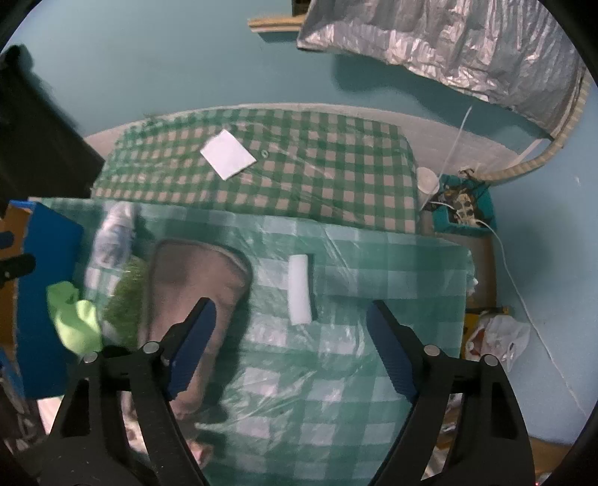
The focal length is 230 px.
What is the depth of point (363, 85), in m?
0.559
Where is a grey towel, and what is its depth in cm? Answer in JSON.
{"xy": [194, 283], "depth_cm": 20.7}
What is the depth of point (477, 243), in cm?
92.2
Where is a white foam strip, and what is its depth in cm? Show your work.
Location: (299, 293)
Endpoints: (295, 255), (300, 323)
Size in the image = sqrt((300 - 295)^2 + (323 - 255)^2) = 68 px
Physical size ≈ 6.9 cm
Distance = focal length * physical size / size in the image = 230 * 6.9 / 68 = 23.3 cm
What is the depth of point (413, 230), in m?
0.573
